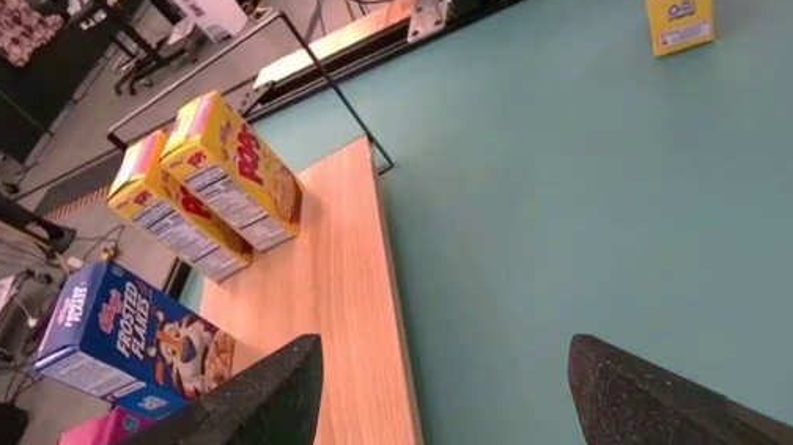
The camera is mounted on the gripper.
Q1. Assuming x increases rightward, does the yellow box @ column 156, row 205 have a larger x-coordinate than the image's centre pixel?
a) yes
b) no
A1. b) no

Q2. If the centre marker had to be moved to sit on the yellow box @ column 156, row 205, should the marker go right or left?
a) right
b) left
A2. b) left

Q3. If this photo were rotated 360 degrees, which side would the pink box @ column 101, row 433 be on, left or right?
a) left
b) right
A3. a) left

